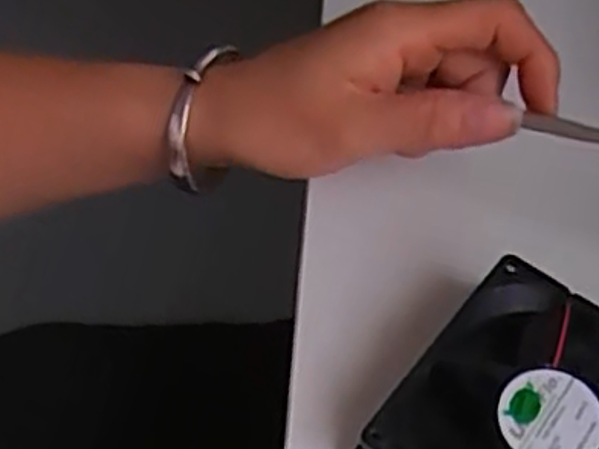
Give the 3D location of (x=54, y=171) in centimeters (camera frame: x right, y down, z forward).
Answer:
(-10.3, -2.2, 40.1)

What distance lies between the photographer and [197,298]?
62.9cm

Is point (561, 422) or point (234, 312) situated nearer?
point (561, 422)

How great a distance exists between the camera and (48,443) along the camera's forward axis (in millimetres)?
535

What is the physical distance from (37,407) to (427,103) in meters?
0.33

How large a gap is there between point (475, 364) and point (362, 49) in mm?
117

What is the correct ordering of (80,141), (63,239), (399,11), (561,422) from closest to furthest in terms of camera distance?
(561,422) → (399,11) → (80,141) → (63,239)

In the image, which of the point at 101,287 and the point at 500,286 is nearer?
the point at 500,286

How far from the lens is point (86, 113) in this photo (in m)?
0.38

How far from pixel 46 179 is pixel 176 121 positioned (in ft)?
0.22

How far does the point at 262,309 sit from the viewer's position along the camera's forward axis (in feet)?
2.07

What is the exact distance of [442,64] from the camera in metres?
0.36

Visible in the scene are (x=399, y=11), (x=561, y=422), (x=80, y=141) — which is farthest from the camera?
(x=80, y=141)

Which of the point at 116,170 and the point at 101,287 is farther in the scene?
the point at 101,287

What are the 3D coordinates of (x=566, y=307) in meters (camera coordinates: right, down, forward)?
(0.095, 0.030, 0.342)

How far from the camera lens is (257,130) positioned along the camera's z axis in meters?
0.36

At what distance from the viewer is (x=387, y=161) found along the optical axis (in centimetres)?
40.6

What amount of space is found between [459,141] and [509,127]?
0.02 metres

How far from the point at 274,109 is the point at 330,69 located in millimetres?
25

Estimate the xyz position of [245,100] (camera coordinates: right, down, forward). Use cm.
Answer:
(-2.0, -4.6, 35.6)

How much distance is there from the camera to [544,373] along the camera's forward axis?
12.83 inches

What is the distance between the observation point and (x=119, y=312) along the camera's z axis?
636mm

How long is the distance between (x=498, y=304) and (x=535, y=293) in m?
0.01
